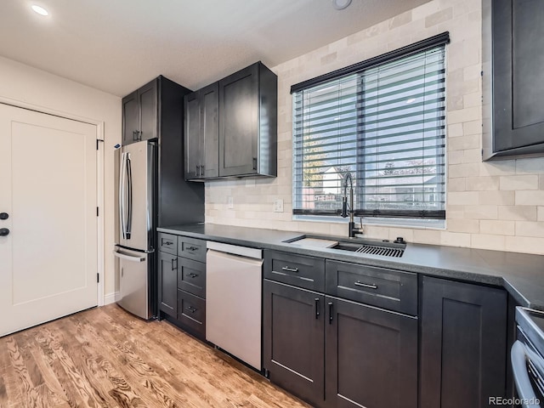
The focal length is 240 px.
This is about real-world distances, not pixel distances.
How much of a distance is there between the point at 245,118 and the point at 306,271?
1.49 meters

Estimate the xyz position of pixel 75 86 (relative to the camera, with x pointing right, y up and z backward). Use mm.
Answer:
(-2197, 1314, -2639)

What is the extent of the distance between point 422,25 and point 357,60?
45 centimetres

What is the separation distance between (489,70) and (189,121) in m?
2.54

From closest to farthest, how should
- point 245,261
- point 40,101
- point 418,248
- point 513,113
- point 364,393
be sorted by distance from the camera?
point 513,113 → point 364,393 → point 418,248 → point 245,261 → point 40,101

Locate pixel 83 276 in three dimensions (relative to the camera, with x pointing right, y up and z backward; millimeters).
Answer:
(-2164, -835, -2717)

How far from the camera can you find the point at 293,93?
2.28 meters

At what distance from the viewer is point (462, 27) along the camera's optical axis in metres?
1.51

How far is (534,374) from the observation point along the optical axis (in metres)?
0.65

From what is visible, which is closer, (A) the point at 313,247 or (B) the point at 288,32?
(A) the point at 313,247

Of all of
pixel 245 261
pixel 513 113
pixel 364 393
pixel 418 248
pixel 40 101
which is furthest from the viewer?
pixel 40 101

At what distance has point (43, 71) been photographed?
95.1 inches

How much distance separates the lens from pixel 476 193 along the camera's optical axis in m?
1.46

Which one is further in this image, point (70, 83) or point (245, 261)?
point (70, 83)

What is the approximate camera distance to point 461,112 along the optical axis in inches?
59.1

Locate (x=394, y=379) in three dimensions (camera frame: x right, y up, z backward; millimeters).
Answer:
(607, -867, -1168)

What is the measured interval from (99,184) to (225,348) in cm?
237

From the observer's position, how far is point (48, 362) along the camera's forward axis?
184 centimetres

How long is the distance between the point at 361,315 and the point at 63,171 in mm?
3172

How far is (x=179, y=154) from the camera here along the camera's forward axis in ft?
8.87

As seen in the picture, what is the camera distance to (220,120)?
7.81 ft

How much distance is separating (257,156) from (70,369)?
2.20 m
